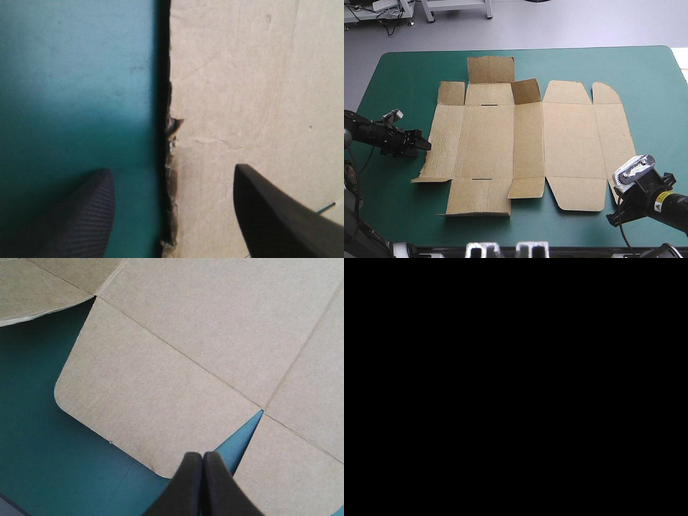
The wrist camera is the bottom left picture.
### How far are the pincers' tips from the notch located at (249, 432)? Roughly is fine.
0.14 meters

